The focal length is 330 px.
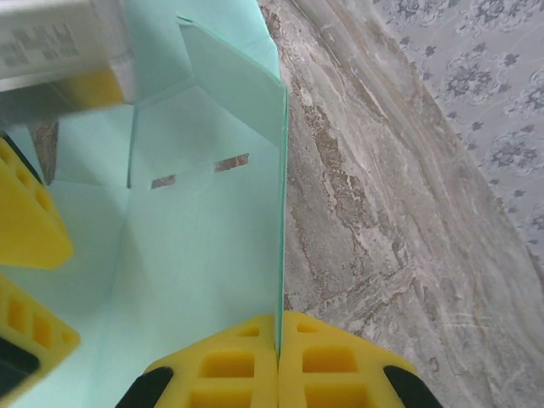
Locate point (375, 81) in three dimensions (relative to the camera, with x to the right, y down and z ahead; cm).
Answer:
(11.0, -13.3, 35.5)

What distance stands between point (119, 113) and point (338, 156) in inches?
7.29

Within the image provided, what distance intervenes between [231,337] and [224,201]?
0.208ft

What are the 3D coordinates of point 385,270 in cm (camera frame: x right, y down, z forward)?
(10.0, 5.9, 29.4)

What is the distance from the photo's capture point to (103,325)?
0.153 meters

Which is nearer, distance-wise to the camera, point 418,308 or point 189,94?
point 189,94

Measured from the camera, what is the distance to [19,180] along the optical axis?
132 millimetres

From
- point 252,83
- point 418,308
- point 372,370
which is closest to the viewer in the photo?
point 372,370

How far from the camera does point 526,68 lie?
366mm

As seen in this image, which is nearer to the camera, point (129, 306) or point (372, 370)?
point (372, 370)

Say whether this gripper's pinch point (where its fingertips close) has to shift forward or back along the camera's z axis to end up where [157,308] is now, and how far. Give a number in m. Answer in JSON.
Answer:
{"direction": "forward", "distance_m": 0.044}

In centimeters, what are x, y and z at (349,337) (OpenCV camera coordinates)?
(1.7, 3.0, 7.5)

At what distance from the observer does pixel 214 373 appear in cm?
7.2

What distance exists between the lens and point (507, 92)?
0.389 metres

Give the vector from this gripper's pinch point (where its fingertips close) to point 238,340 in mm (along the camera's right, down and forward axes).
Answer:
(-9, -4, -18)

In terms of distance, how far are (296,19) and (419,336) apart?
0.313 meters

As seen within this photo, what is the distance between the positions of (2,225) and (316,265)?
191 mm

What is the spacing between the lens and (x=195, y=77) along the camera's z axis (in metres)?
0.150

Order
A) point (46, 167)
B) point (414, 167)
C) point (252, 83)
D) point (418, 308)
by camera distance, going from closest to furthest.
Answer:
point (252, 83)
point (46, 167)
point (418, 308)
point (414, 167)

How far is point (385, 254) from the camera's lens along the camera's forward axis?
299mm

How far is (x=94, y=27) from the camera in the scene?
0.071 meters

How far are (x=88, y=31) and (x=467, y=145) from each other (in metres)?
0.469

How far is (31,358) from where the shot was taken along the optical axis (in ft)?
0.293

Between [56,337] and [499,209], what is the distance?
506mm

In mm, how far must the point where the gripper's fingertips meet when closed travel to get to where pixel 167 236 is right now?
73

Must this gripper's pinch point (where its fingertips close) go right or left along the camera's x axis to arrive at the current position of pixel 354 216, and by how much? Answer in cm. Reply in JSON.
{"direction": "right", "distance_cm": 7.0}

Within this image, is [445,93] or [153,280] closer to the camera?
[153,280]
